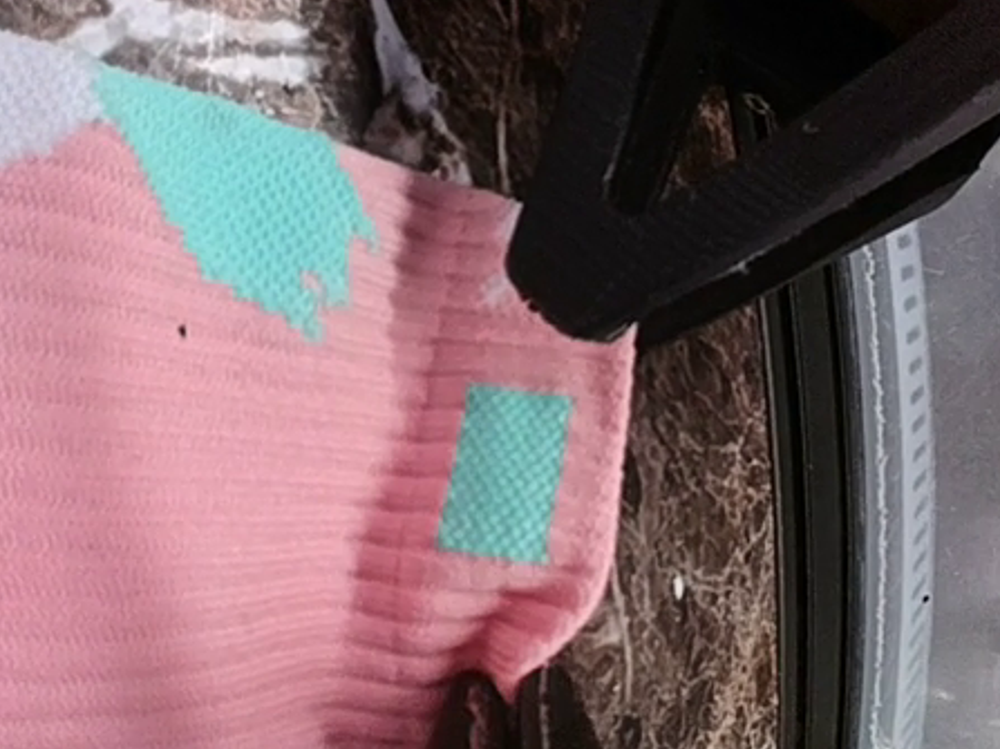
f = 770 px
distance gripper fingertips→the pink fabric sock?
Approx. 5.2cm
